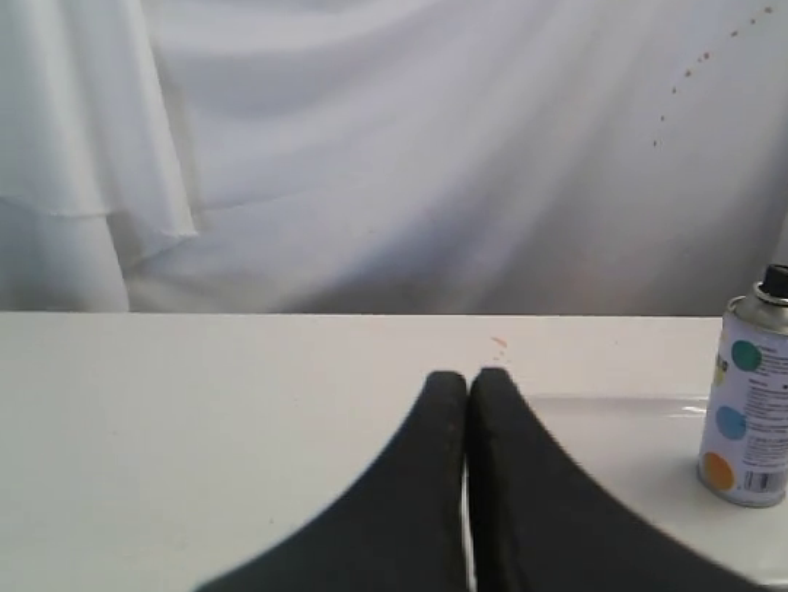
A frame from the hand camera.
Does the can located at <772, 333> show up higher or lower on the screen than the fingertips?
Higher.
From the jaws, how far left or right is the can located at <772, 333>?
7.8 inches to the right.
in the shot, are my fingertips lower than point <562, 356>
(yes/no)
Yes.
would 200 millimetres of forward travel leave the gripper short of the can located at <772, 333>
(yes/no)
Yes.
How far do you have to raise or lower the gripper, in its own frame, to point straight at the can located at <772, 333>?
5.4 inches down.
